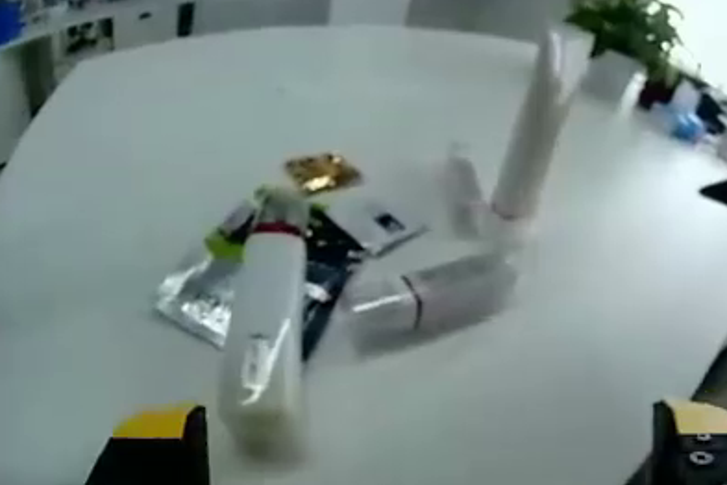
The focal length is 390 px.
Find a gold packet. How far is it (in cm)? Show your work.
Location: (319, 173)
Edge pixels: (292, 178), (352, 166)
Apparent span = √((352 − 292)² + (178 − 166)²) = 61 px
Physical span ≈ 6.2 cm
Distance from the camera = focal length × physical span / apparent span = 390 × 6.2 / 61 = 39.6 cm
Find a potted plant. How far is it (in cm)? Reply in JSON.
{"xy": [631, 26], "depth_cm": 78.8}
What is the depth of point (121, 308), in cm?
21.1
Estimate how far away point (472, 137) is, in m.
0.498
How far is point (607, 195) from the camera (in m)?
0.451
